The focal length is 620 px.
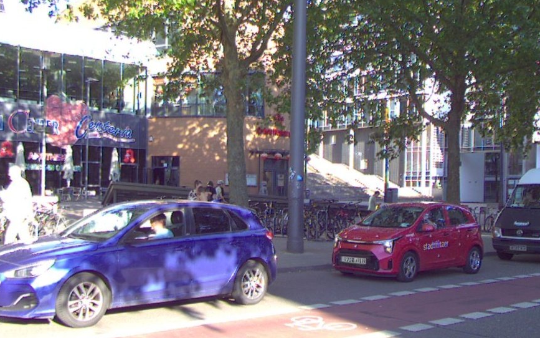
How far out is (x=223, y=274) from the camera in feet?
27.8

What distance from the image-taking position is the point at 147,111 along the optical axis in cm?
4641

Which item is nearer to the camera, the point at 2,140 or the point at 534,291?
the point at 534,291

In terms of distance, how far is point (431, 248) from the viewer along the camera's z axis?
12.1 meters

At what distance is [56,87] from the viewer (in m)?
43.8

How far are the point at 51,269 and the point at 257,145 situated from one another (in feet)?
127

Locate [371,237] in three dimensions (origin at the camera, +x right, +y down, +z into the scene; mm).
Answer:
(1887, 1255, 11694)

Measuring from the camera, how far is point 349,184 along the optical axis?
65644 millimetres

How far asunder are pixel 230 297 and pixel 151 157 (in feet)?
125

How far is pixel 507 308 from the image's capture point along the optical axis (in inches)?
344

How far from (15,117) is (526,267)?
114 ft

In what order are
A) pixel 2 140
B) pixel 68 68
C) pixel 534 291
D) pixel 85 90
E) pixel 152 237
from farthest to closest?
pixel 68 68, pixel 85 90, pixel 2 140, pixel 534 291, pixel 152 237

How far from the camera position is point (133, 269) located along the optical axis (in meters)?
7.50

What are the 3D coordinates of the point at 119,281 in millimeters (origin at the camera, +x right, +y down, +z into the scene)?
(-1826, 1307, 7349)

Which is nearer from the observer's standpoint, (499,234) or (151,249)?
(151,249)

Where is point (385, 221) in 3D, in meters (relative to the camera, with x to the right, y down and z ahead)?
(2.23, 1.00, 12.15)

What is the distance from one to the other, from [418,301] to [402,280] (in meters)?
2.18

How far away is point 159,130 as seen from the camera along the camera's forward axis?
4592cm

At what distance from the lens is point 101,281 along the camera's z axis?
7.16 meters

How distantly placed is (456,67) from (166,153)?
2637 centimetres

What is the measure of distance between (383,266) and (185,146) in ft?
115

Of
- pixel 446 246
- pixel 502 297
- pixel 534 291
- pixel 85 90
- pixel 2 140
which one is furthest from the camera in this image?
pixel 85 90
